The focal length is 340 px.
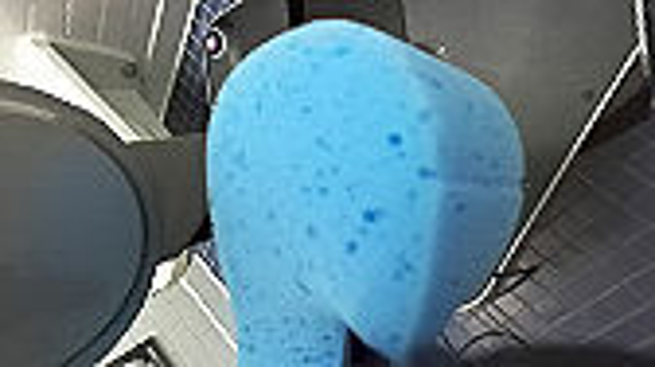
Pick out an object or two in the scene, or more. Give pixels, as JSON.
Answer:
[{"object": "sponge", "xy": [360, 185]}]

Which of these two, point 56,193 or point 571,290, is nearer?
point 56,193

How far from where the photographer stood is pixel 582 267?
66.0 centimetres

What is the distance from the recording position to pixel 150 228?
0.538 ft

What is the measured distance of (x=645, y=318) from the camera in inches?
24.55

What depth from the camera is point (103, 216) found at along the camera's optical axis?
0.147 metres

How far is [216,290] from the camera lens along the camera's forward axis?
1.165 meters

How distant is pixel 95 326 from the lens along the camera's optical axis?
0.153 m

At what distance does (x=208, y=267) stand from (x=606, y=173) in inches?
44.46

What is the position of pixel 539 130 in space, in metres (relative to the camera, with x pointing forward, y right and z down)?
(0.383, 0.251, -0.063)

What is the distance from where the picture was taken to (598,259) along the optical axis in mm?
642

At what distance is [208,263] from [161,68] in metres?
0.698

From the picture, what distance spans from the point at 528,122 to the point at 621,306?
1.692 ft

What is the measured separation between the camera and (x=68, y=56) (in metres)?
0.909

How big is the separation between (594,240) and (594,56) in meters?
0.443

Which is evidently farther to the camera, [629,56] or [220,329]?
[220,329]

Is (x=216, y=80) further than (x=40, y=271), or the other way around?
(x=216, y=80)

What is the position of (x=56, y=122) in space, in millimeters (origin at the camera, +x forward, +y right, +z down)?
(134, -104, -25)
